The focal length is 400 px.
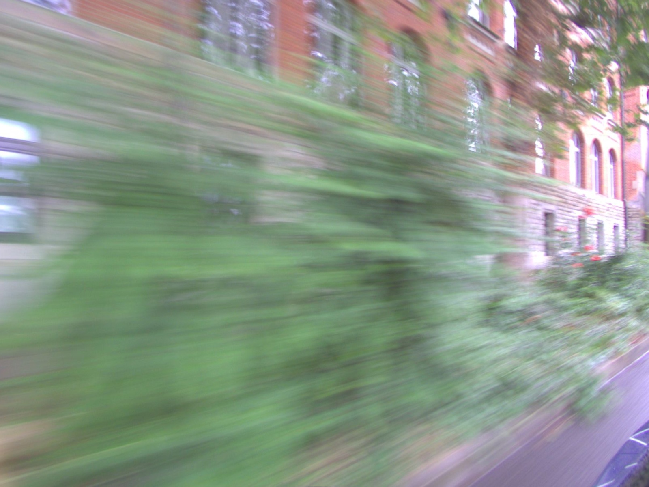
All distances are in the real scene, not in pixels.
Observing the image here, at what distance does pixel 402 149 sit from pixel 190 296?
1783 millimetres

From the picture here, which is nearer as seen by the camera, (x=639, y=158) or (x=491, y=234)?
(x=491, y=234)

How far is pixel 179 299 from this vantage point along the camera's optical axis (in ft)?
5.92

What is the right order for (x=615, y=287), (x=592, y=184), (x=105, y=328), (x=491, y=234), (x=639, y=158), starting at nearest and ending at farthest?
1. (x=105, y=328)
2. (x=491, y=234)
3. (x=615, y=287)
4. (x=592, y=184)
5. (x=639, y=158)

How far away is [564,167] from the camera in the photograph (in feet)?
60.6

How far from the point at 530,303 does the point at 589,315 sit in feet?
3.21

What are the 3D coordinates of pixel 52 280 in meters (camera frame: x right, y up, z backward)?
(-0.84, -0.11, -1.23)

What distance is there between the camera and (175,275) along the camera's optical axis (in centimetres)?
169

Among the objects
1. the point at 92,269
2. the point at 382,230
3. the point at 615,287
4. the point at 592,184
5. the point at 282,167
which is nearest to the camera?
the point at 92,269

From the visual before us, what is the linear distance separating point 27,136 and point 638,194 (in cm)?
3021

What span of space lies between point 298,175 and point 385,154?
74 centimetres

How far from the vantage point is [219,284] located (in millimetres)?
1576

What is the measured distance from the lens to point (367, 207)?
2755mm

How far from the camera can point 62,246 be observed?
162cm

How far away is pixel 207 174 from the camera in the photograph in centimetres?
224

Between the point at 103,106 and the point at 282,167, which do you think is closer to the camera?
the point at 103,106

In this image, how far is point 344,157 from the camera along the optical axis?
218 cm

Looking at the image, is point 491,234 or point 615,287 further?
point 615,287

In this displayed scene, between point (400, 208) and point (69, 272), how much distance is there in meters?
2.10

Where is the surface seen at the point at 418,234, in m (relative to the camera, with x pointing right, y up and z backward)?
(0.66, 0.06, -2.84)

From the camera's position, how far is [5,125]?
1.24 metres

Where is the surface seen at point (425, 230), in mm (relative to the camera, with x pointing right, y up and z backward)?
(711, 86, -2832)

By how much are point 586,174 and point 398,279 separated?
876 inches
